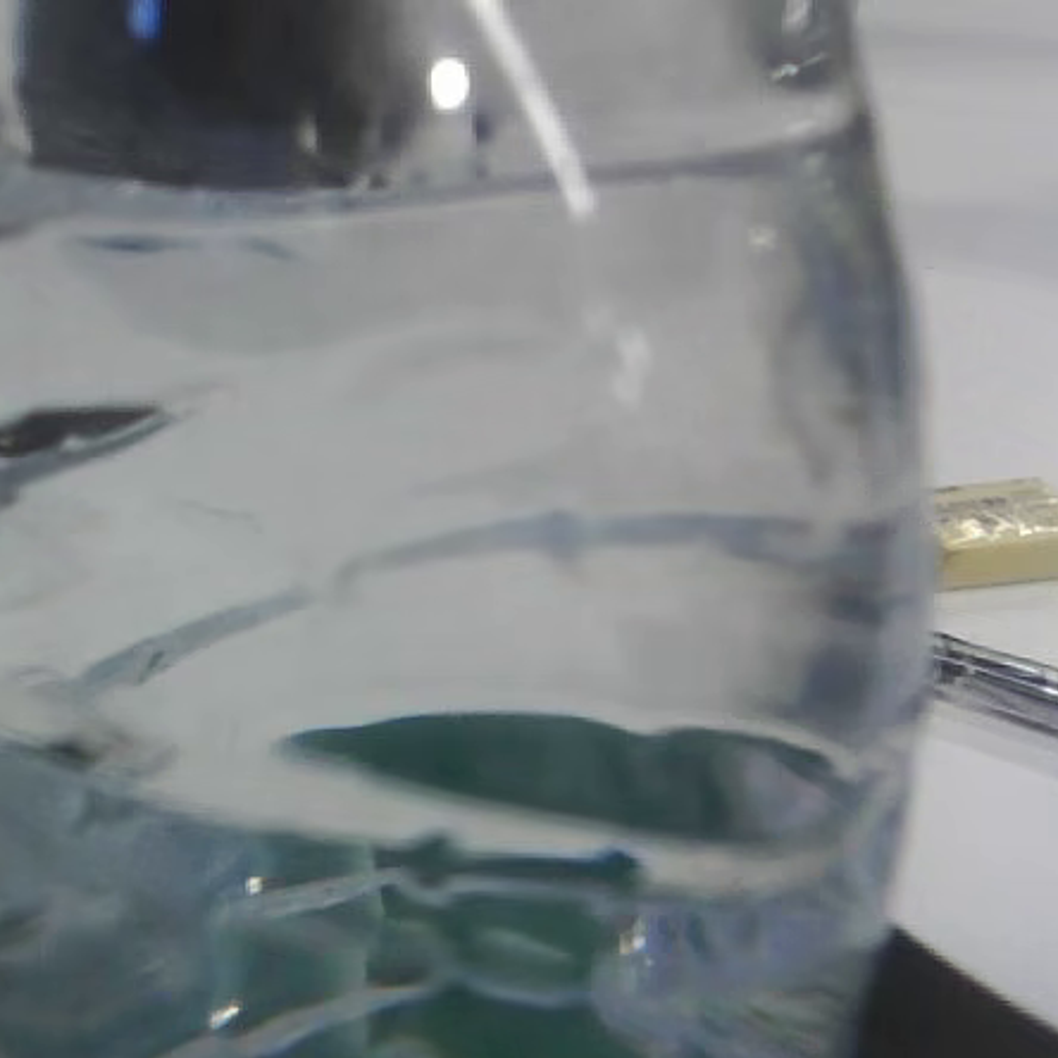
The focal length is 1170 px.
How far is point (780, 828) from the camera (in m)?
0.197
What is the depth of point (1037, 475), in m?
0.278
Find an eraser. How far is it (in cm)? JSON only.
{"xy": [1006, 534], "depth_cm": 23.9}
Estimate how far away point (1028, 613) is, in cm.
23.8
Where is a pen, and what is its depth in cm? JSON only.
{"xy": [1028, 692], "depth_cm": 21.4}
